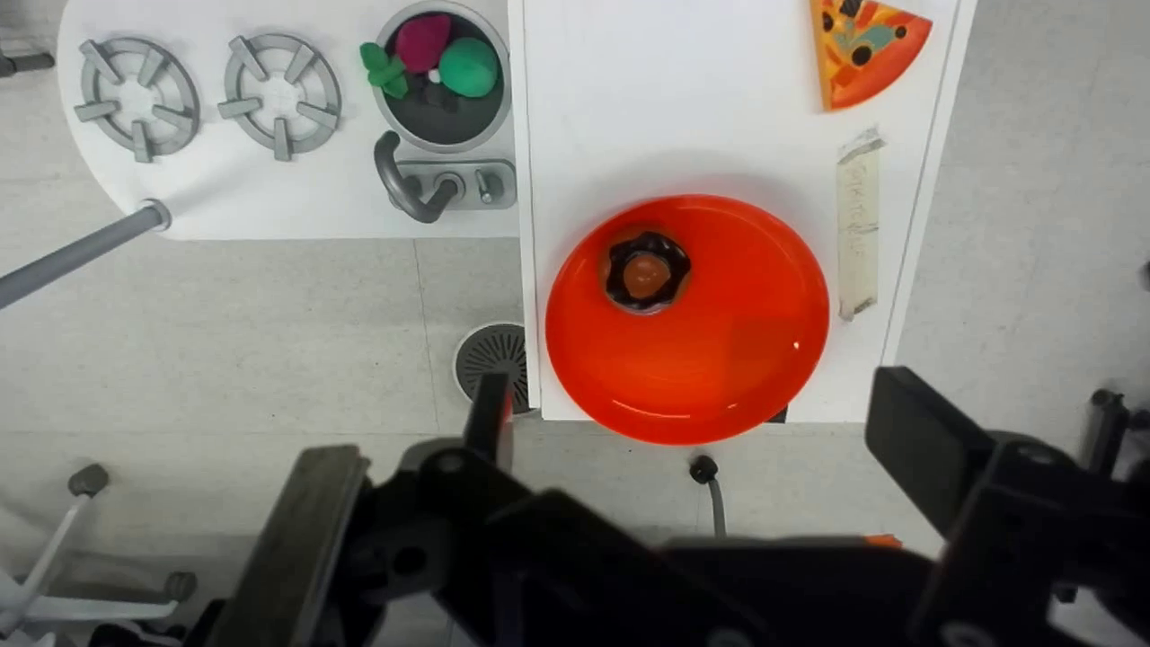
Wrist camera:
Do you know how wide the orange plate at (701, 355) is? It measures about 18 centimetres.
Taking depth into account, what's the distance between the orange plate at (701, 355) and the white box at (647, 99)? Somewhere around 18 centimetres.
Which has the larger distance to the camera, the orange plate at (701, 355) or the pizza slice at (868, 54)? The orange plate is the farther one.
